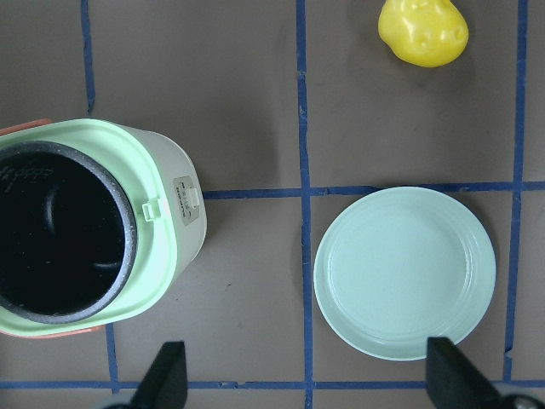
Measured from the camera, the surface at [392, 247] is 45.6 cm away.
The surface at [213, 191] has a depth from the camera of 46.4 cm.
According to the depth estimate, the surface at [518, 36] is 42.4 cm from the camera.
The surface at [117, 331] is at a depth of 49.3 cm.
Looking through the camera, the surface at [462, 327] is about 45.4 cm away.
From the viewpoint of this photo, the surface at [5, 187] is 33.8 cm away.
